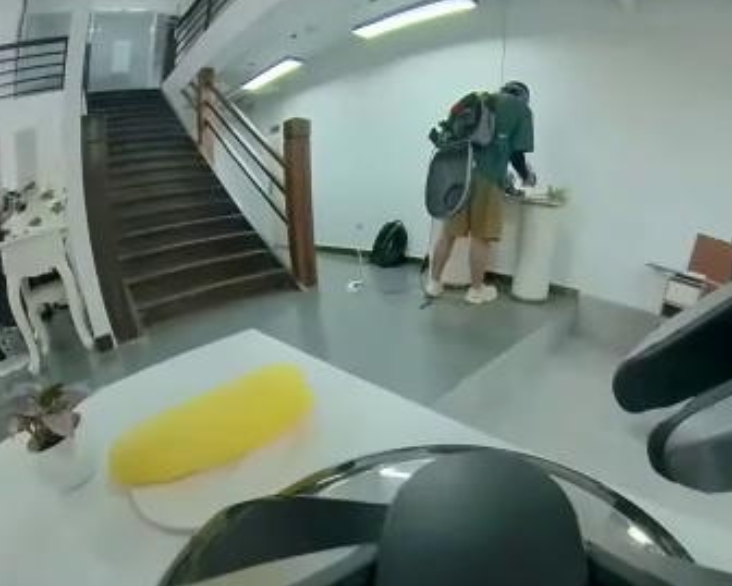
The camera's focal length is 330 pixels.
What's the 3D distance the spot at pixel column 528, row 430 to the matte black knob at column 482, row 571? Give it in meters. Digits only.
1.50
What's the range from the camera to the spot at pixel column 539, row 255? Give it in meters. Digits only.
2.18
The spot at pixel column 497, row 460 further away than the matte black knob at column 482, row 571? Yes or no?
Yes.
Pick the nearer of the spot at pixel column 401, row 173 and the spot at pixel column 598, row 295.
spot at pixel column 598, row 295
